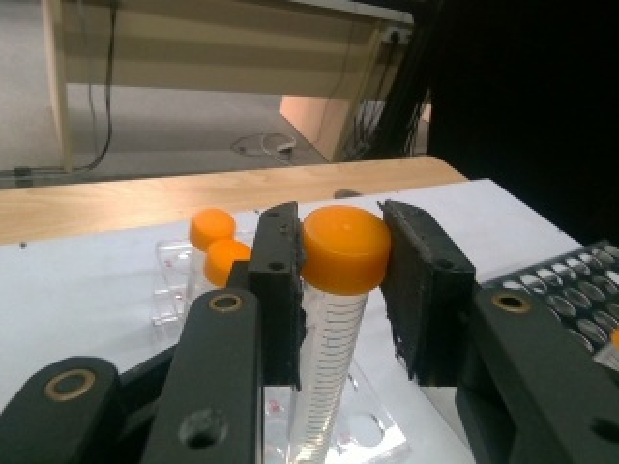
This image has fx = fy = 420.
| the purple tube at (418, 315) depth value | not in the image |
| orange-capped tube in view | yes |
| 3D dist the surface at (20, 74) to the surface at (478, 153) | 2.1 m |
| estimated 3D distance, the surface at (29, 169) to the surface at (445, 145) | 1.5 m |
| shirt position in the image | not visible |
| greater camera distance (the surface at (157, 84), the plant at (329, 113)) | not in frame |
